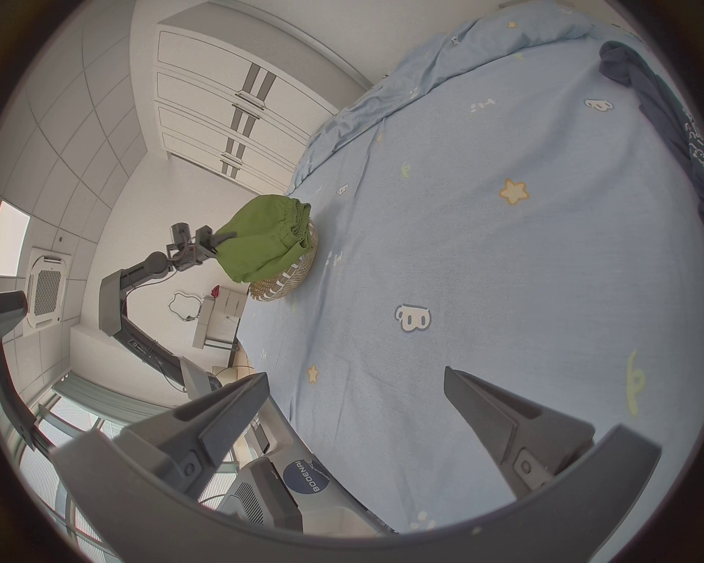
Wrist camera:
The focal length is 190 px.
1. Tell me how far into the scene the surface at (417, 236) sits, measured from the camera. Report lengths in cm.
26.3 centimetres
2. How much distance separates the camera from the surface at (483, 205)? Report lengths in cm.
19.6 centimetres
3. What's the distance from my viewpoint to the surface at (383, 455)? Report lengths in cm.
18.2 centimetres
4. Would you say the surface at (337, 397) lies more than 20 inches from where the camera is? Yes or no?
no
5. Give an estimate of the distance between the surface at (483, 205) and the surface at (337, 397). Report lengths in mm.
343 millimetres
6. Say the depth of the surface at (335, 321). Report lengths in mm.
343 millimetres
